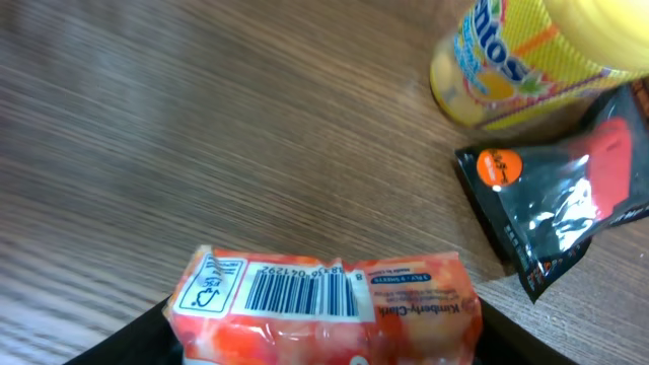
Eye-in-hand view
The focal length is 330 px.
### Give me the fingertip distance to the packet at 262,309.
about 34 millimetres

